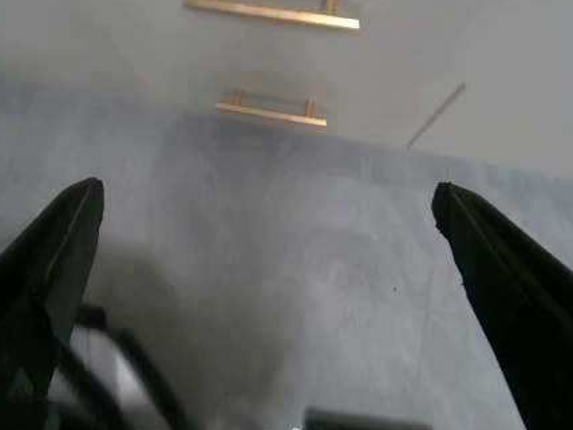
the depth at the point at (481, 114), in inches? 19.3 inches
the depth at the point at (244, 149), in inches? 30.4 inches
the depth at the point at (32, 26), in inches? 18.5 inches
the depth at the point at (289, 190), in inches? 29.9 inches
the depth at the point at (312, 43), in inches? 16.2 inches
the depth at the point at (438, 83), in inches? 17.5 inches
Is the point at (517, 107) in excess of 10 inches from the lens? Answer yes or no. yes
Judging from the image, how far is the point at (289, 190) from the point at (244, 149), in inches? 4.3 inches
